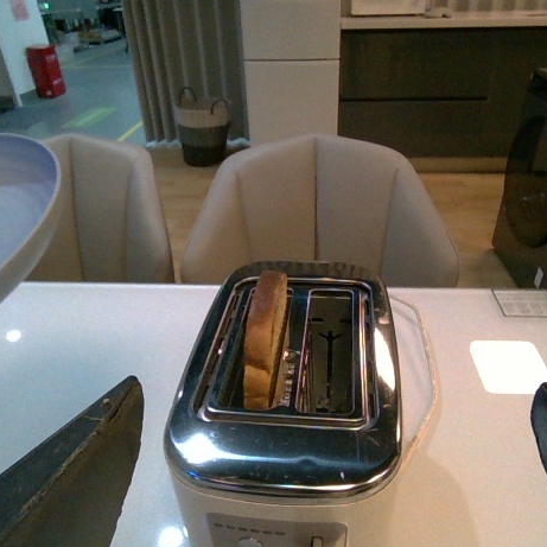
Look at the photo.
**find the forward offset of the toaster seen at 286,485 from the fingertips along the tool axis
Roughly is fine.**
approximately 9 centimetres

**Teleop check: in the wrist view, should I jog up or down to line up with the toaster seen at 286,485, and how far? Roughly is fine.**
15 centimetres down

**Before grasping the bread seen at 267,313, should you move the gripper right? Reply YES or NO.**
NO

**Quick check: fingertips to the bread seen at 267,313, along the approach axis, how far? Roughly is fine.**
approximately 19 centimetres

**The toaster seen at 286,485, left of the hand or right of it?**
left

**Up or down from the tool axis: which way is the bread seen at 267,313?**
down

